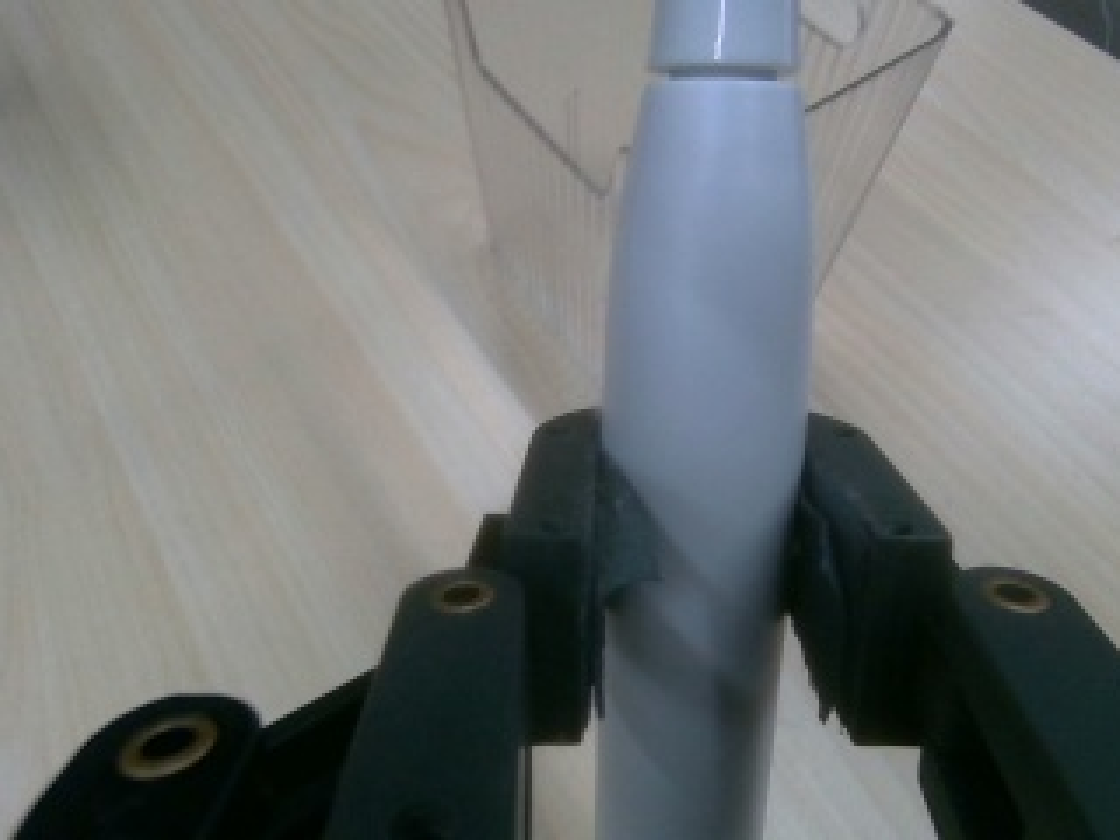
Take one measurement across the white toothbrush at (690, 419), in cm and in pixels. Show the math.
Actual size ≈ 2.4 cm
Endpoints: (603, 416), (805, 424)
Size in pixels = √((805 − 603)² + (424 − 416)²) = 202 px
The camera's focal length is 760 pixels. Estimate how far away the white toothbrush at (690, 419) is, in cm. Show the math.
Depth = focal length × actual size ÷ size in pixels = 760 × 2.4 ÷ 202 = 9.0 cm
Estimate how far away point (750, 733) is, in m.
0.10
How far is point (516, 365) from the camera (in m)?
0.27
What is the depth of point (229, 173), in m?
0.31
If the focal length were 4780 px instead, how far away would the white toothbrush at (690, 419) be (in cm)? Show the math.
Depth = focal length × actual size ÷ size in pixels = 4780 × 2.4 ÷ 202 = 56.8 cm
